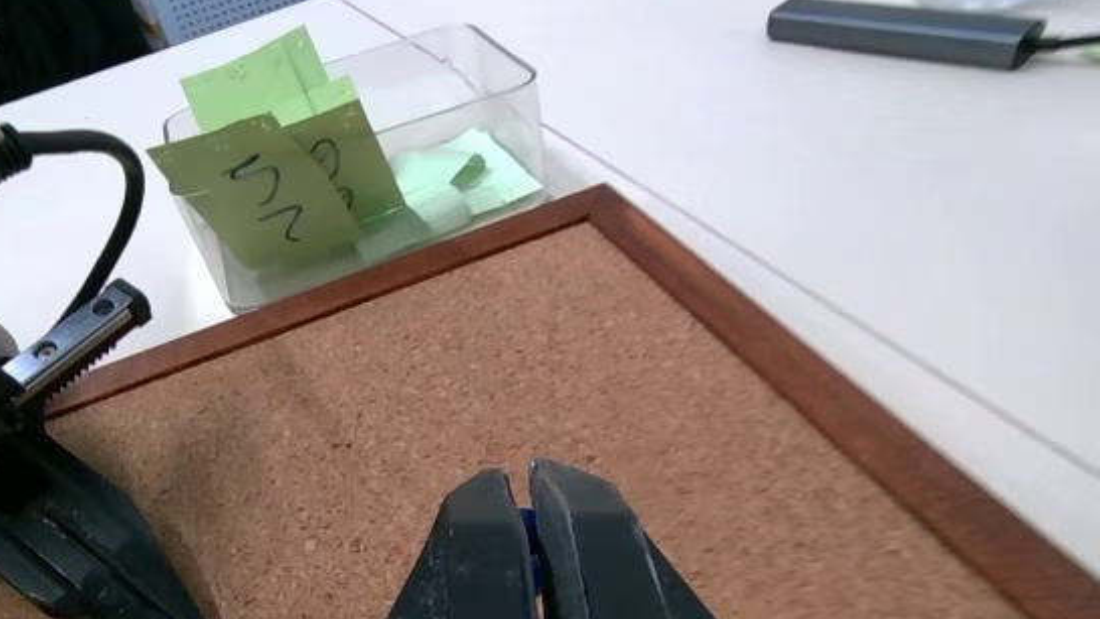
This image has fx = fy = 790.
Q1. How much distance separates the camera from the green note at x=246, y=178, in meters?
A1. About 0.293 meters from the camera.

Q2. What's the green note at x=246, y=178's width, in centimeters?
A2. Probably around 6.6 centimeters.

